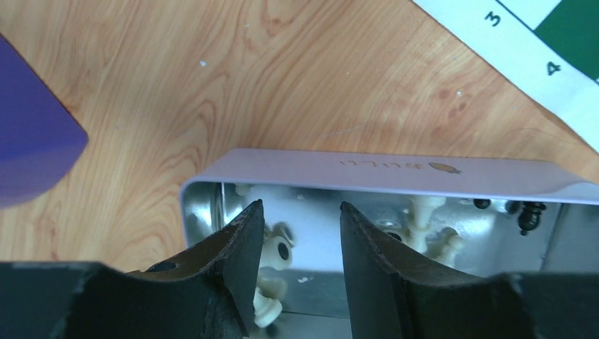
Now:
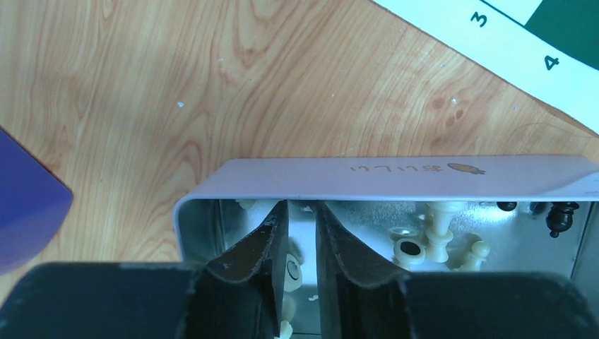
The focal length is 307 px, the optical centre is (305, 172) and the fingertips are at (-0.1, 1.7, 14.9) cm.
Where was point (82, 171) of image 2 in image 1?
[100, 116]
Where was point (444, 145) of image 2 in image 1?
[444, 134]
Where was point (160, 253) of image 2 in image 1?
[164, 204]
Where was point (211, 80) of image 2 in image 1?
[235, 44]
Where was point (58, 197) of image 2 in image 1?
[72, 138]
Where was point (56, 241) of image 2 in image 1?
[66, 180]
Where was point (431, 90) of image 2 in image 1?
[439, 81]
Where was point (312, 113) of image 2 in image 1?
[326, 87]
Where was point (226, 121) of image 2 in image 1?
[244, 85]
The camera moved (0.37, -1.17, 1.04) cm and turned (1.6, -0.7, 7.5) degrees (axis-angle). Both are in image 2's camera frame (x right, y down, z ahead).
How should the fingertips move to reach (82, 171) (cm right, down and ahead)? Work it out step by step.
In image 1: (100, 116)
Lens distortion: small
With the camera's turn undone = (100, 116) rotated by (-1.6, 0.7, -7.5) degrees = (101, 152)
Disparity in x = 101 - 82 = 19 px
Pixels from centre = 101 - 305 = -204 px
Depth = (focal length * move right - pixels from centre * move ahead) / disparity = (307 * 0.37 - (-204) * 1.04) / 19 = (113.59 - (-212.16)) / 19 = 325.75 / 19 = 17.1 cm
Right of the camera = (x - centre x) * depth / focal length = (82 - 305) * 17.1 / 307 = -12.4 cm
Down from the camera = (y - centre y) * depth / focal length = (171 - 172) * 17.1 / 307 = -0.1 cm
From the fingertips = (right, down, depth) - fingertips = (-12.4, -0.1, 17.1) - (-0.1, 1.7, 14.9) = (-12.3, -1.8, 2.2) cm
Would the fingertips close on that exact spot? no
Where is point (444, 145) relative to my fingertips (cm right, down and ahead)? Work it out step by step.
In image 1: (444, 134)
Lens distortion: small
With the camera's turn undone = (444, 134) rotated by (-1.6, 0.7, -7.5) degrees = (442, 124)
Disparity in y = 124 - 145 = -21 px
Pixels from centre = 124 - 172 = -48 px
Depth = (focal length * move down - pixels from centre * move ahead) / disparity = (307 * (-1.17) - (-48) * 1.04) / (-21) = (-359.19 - (-49.92)) / (-21) = -309.27 / (-21) = 14.7 cm
Right of the camera = (x - centre x) * depth / focal length = (444 - 305) * 14.7 / 307 = 6.7 cm
Down from the camera = (y - centre y) * depth / focal length = (145 - 172) * 14.7 / 307 = -1.3 cm
From the fingertips = (right, down, depth) - fingertips = (6.7, -1.3, 14.7) - (-0.1, 1.7, 14.9) = (6.8, -3.0, -0.2) cm
Would the fingertips close on that exact spot? no
